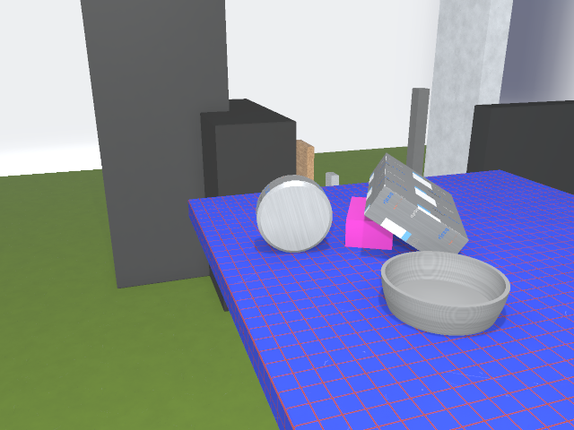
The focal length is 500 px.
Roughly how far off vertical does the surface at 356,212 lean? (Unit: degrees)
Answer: 90
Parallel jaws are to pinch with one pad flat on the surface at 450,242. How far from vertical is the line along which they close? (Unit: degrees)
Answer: 90
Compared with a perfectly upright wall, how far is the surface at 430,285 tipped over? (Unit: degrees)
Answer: 90
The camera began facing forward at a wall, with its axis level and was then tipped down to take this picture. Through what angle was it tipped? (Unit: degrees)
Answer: 20
